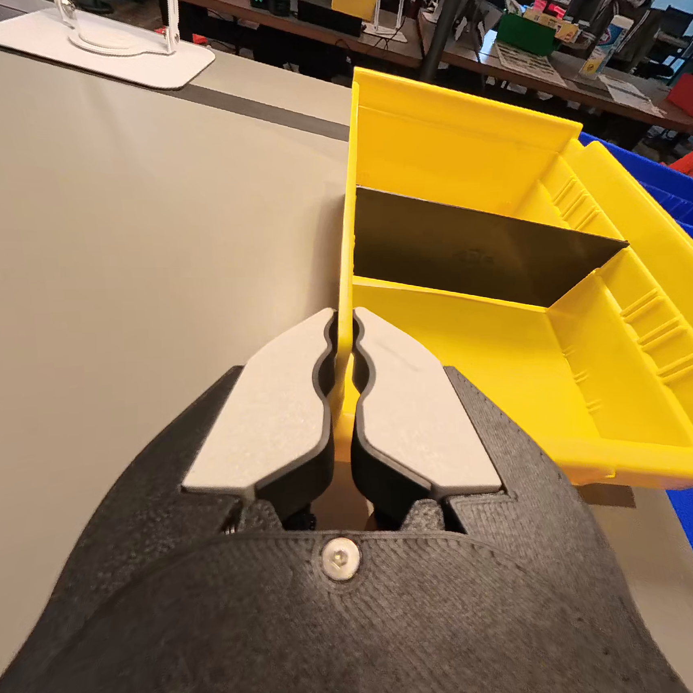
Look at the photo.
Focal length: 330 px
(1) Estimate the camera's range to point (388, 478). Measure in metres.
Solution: approximately 0.069 m
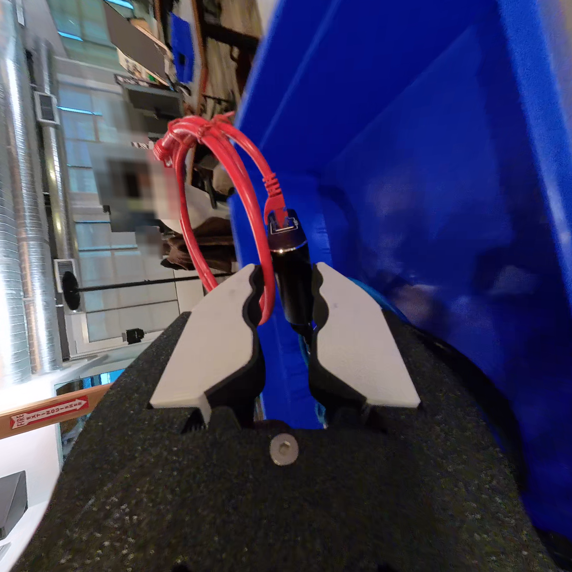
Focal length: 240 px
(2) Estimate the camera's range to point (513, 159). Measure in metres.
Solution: approximately 0.124 m
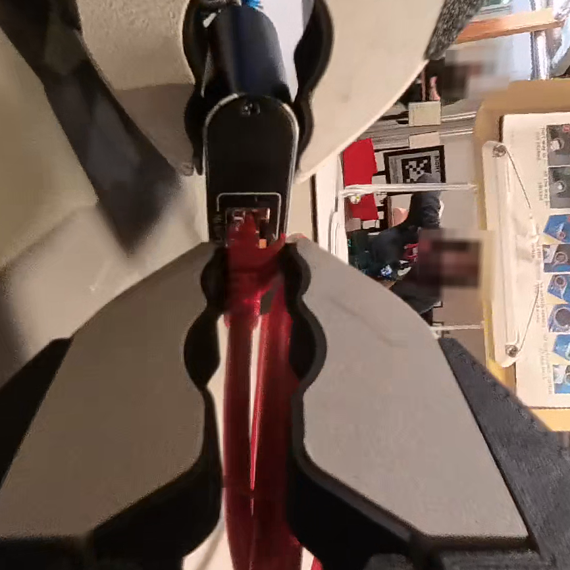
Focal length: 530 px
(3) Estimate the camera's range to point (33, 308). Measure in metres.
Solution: approximately 0.116 m
